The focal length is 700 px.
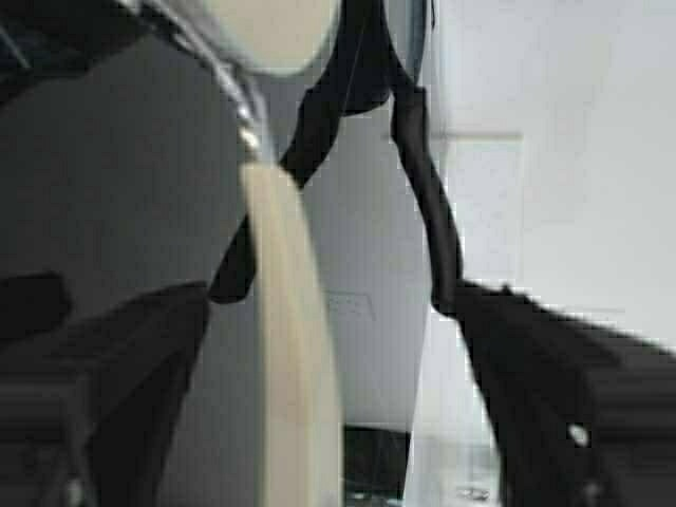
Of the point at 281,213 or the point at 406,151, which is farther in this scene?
the point at 406,151

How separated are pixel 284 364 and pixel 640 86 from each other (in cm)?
74.2

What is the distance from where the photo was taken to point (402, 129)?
15.51 inches

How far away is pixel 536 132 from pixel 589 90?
0.260 feet

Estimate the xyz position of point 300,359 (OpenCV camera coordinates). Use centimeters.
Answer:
(-0.8, 1.7, 13.7)

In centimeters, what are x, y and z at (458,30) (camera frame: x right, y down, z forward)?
(12.5, -25.7, 73.6)

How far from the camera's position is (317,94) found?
363mm

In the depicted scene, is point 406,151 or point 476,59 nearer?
point 406,151

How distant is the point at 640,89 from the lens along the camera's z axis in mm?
764

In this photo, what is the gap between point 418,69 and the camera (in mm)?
534

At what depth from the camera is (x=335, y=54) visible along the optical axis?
0.379 meters

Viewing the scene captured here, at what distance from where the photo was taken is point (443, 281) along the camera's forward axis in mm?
350

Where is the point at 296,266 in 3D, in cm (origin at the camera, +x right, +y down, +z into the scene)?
(-0.9, -0.2, 14.3)

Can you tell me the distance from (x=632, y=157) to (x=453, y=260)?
0.582 meters

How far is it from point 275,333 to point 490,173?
0.790m

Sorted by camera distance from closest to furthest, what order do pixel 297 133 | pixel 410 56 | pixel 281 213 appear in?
pixel 281 213, pixel 297 133, pixel 410 56

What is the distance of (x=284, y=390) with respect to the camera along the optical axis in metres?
0.137

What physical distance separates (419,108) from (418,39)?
0.535 ft

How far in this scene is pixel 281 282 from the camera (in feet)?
0.452

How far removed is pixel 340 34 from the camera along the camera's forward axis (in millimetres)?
385

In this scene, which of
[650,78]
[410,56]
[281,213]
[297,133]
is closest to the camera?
[281,213]

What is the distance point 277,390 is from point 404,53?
404 mm

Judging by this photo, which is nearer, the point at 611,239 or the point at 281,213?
the point at 281,213
